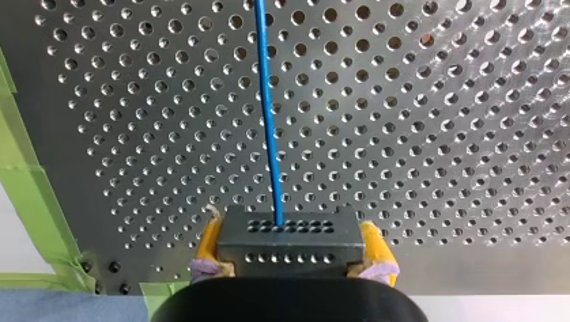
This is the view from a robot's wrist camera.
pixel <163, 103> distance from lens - 30 cm
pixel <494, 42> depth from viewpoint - 26 cm
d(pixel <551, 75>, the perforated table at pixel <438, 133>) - 8 cm
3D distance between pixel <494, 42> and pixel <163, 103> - 23 cm
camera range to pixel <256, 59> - 28 cm
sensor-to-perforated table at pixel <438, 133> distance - 30 cm
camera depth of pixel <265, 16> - 26 cm
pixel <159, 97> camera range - 30 cm
